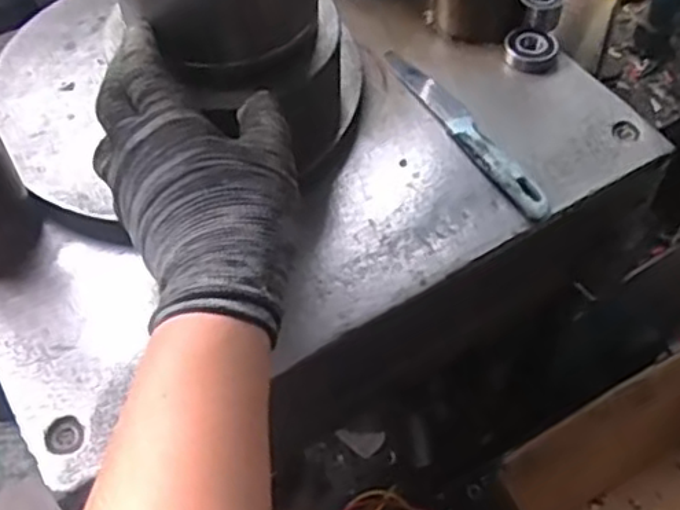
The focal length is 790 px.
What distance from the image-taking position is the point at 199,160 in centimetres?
38.4

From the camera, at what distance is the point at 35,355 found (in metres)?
0.459

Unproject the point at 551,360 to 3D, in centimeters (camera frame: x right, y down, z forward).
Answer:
(20.5, 10.2, 77.5)

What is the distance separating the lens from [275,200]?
0.384m

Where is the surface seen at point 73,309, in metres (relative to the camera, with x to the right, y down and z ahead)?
(-0.163, 0.034, 0.482)

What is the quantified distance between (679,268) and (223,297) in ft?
2.045

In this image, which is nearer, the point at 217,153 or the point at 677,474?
the point at 217,153

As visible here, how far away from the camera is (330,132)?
53.9 cm

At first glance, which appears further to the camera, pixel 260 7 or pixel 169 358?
pixel 260 7

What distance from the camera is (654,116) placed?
69.5 centimetres

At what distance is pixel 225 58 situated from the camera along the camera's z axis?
1.513ft

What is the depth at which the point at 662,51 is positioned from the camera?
0.735m

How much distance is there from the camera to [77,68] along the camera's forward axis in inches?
22.62

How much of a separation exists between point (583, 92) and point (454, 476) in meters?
0.449

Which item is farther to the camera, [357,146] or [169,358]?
[357,146]

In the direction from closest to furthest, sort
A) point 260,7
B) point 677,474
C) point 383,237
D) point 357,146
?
point 260,7, point 383,237, point 357,146, point 677,474

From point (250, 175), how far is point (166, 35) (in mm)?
117

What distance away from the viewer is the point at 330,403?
0.826m

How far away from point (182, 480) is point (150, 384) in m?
0.053

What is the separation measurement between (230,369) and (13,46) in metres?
0.387

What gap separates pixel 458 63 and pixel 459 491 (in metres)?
0.470

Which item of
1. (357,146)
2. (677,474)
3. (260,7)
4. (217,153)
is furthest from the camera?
(677,474)

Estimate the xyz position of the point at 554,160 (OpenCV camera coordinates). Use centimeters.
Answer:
(14.8, -6.5, 55.2)
